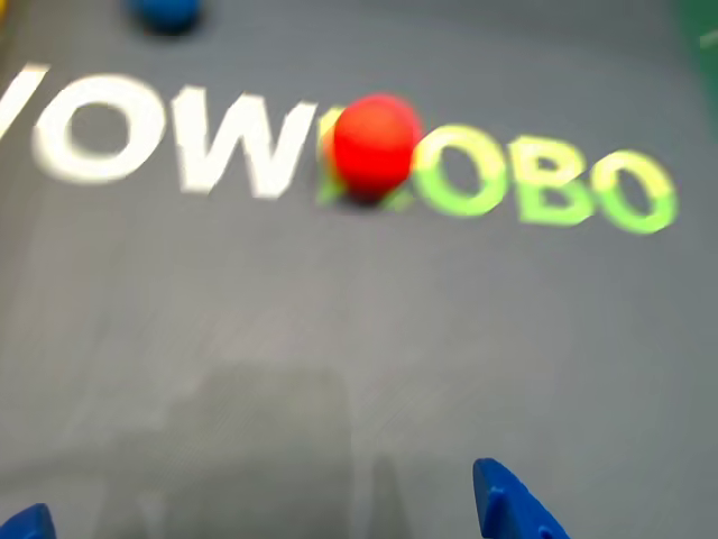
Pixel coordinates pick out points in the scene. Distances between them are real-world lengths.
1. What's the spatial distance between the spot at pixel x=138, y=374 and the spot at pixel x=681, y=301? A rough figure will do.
0.23 meters.
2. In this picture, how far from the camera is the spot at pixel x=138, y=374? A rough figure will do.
0.14 meters.
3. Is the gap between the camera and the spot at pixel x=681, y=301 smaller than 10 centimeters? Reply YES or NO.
NO.
